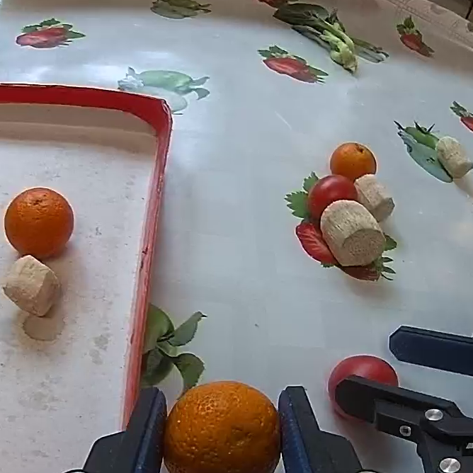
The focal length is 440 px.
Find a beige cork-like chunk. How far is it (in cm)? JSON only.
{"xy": [354, 236], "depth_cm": 24.4}
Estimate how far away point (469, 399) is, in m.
0.221
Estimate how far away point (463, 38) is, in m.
0.638
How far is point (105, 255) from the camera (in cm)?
22.8
